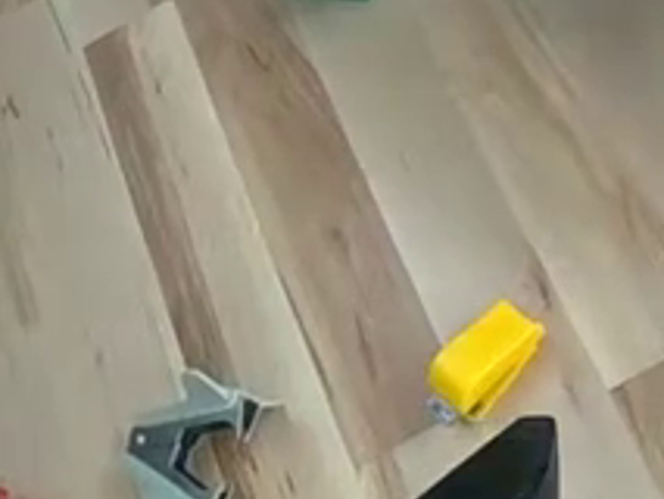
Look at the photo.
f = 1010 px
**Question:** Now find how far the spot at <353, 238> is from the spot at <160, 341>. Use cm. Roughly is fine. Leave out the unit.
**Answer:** 8

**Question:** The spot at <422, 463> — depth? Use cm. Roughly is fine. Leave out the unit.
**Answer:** 34

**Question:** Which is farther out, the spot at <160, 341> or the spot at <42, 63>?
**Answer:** spot at <42, 63>

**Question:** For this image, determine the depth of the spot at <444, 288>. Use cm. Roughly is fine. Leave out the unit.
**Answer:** 36

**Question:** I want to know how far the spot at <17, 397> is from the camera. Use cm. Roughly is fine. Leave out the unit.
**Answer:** 43

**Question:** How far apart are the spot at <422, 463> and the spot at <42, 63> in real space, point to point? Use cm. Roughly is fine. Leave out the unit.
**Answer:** 26

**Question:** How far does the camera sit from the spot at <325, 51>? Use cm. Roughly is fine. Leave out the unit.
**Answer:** 43

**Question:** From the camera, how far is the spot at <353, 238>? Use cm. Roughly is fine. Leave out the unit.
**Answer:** 39

